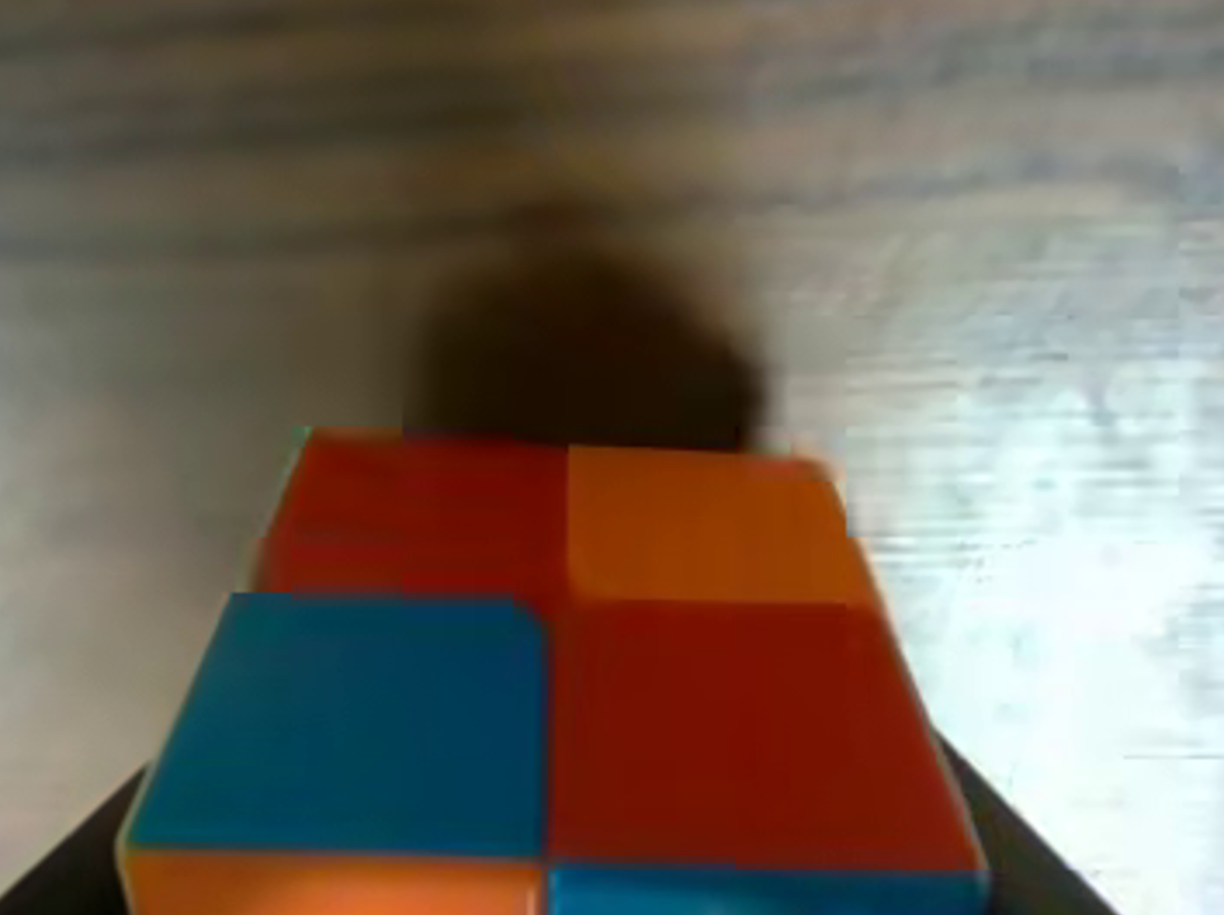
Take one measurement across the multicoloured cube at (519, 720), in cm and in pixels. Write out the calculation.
True size ~ 4.7 cm
Edge pixels: (178, 720), (924, 720)
Apparent size = 924 - 178 = 746 px
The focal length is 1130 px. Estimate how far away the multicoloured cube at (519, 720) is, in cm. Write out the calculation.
Distance from the camera = focal length * true size / apparent size = 1130 * 4.7 / 746 = 7.1 cm
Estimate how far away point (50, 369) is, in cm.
11.7
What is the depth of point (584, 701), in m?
0.072
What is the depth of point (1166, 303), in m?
0.105
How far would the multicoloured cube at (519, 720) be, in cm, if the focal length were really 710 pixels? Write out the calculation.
Distance from the camera = focal length * true size / apparent size = 710 * 4.7 / 746 = 4.5 cm
